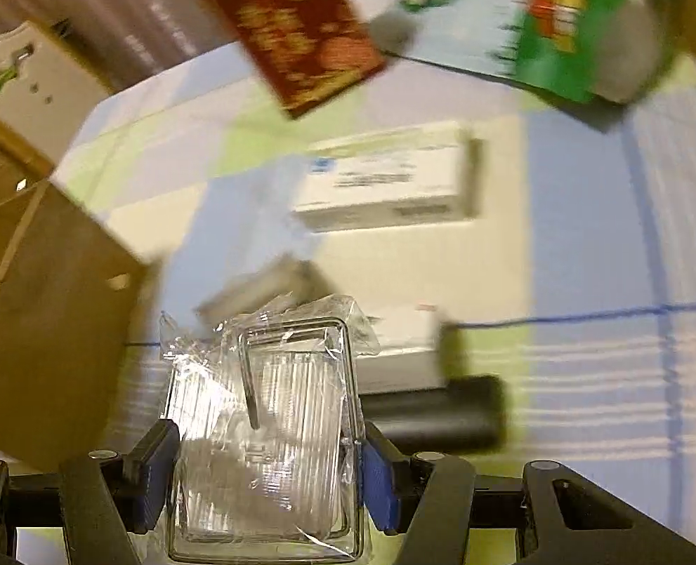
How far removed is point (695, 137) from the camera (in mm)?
284

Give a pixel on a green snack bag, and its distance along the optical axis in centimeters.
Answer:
(570, 26), 29.8 centimeters

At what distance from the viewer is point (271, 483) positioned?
0.410 feet

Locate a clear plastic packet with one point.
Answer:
[268,419]

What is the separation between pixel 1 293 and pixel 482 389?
0.988ft

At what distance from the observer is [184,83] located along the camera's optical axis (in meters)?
0.644

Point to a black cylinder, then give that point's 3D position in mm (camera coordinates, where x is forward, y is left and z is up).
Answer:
(437,412), at (256, -46, -64)

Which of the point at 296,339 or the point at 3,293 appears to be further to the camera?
the point at 3,293

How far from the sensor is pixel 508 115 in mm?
365

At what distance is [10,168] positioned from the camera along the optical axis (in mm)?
1089

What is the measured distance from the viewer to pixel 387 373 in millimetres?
266

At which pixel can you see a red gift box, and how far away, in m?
(289,19), 0.399 m

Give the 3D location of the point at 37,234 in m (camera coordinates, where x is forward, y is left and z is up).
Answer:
(0.331, 0.221, 0.038)

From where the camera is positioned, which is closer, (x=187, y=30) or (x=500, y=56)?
(x=500, y=56)

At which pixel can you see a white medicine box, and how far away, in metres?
[388, 180], 0.343 metres

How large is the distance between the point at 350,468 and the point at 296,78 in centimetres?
39.2

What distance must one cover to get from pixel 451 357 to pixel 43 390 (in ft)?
0.874

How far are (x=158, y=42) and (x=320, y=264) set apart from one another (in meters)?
1.552

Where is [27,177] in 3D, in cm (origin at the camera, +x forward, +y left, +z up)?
(112.4, 79.2, 27.7)

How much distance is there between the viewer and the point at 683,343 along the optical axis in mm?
227

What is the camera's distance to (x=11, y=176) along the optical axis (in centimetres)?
111.4

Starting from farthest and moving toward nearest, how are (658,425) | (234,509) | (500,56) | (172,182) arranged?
(172,182) → (500,56) → (658,425) → (234,509)
